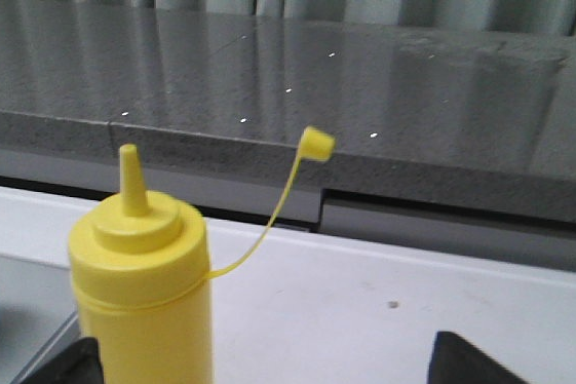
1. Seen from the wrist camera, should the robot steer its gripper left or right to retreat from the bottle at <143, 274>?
right
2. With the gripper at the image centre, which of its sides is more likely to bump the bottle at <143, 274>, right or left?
left
